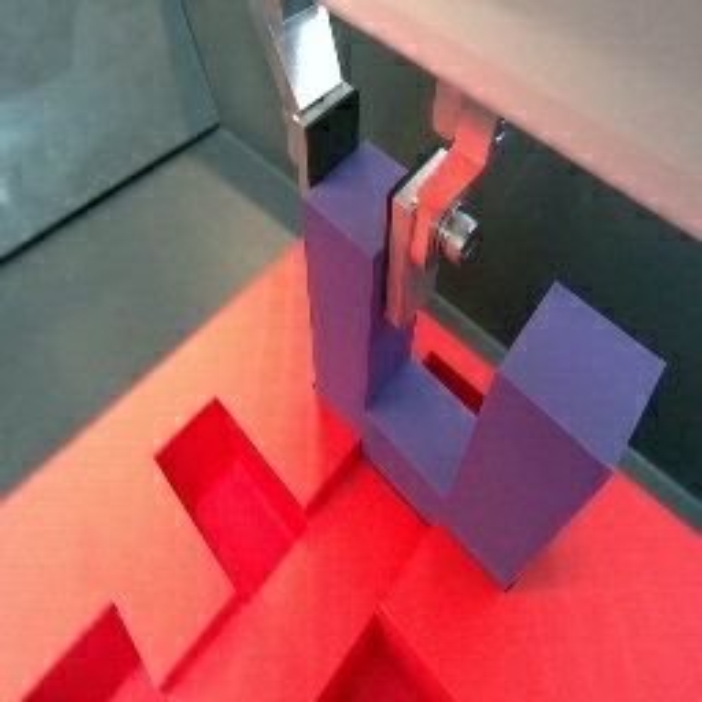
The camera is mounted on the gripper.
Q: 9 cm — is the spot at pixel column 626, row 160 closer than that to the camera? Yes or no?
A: yes
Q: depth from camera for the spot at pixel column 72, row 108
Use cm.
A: 36
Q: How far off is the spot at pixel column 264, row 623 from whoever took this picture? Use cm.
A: 16
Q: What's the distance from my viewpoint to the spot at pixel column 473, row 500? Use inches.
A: 6
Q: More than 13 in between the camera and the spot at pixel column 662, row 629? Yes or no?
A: no
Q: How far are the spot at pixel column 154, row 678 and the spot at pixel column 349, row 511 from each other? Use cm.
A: 8
